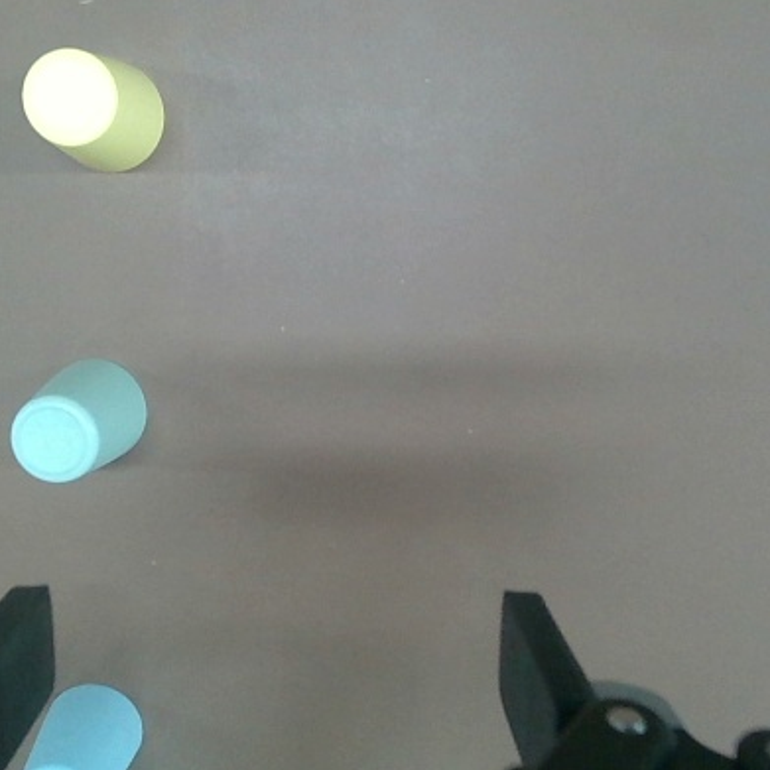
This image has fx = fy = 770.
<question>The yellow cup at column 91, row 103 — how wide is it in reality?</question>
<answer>0.064 meters.</answer>
